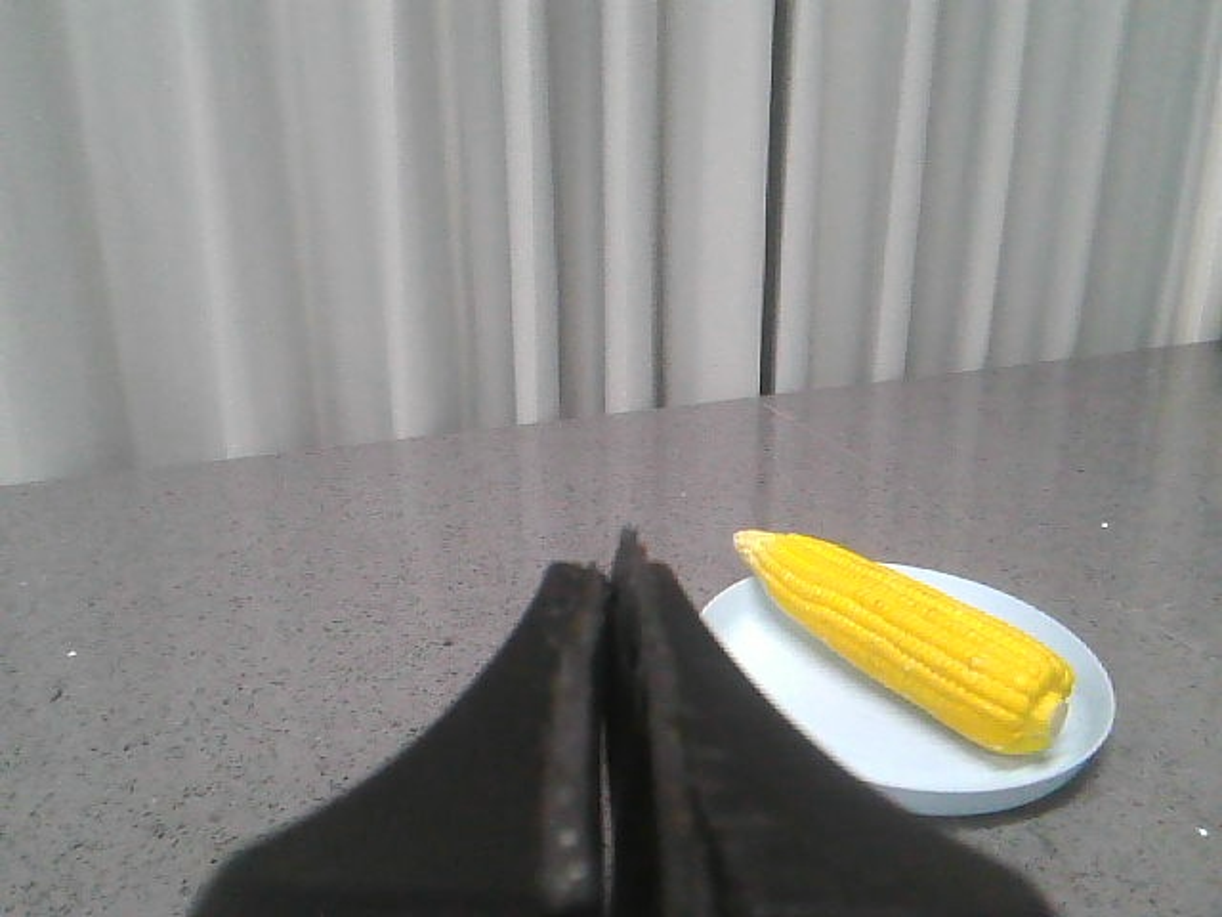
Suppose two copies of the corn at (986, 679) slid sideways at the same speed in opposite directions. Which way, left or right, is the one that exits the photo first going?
right

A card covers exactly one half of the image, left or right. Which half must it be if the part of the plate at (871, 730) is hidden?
right

